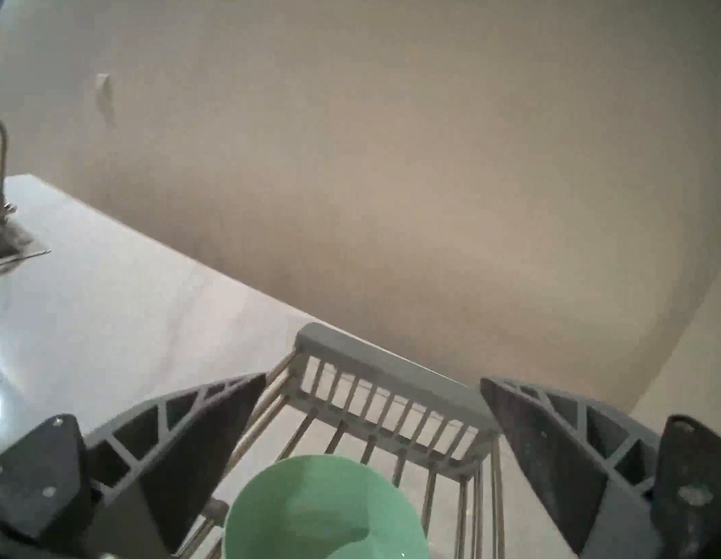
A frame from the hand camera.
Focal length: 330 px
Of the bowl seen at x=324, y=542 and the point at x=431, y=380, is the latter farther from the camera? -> yep
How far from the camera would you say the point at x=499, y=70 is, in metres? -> 0.786
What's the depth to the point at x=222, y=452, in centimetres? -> 8.2
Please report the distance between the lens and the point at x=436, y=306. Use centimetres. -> 100.6
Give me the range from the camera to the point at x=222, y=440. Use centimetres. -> 8.3
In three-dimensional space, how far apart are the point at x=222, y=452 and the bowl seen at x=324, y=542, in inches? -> 7.2
